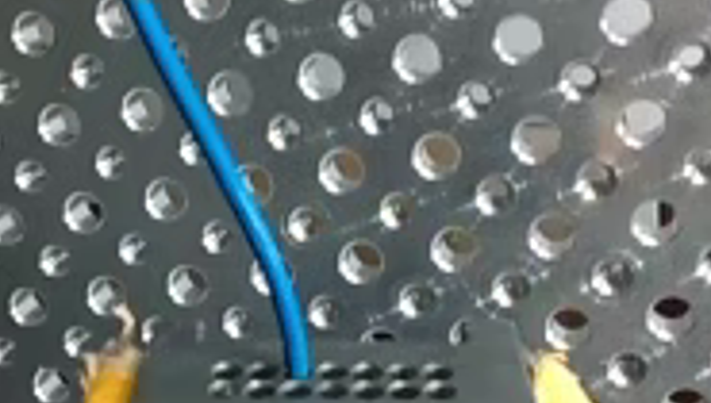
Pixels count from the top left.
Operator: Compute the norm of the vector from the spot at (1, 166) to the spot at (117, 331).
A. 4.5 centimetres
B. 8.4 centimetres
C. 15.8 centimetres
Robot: A.
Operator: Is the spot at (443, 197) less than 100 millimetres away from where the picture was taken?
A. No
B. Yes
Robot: A.
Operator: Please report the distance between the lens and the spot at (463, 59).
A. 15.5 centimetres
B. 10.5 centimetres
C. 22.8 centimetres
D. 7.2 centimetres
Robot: C.
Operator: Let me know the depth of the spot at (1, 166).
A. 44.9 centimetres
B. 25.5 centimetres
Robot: B.
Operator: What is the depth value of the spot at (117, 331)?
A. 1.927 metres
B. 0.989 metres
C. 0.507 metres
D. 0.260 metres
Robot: D.
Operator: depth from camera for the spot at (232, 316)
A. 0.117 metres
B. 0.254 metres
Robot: B.
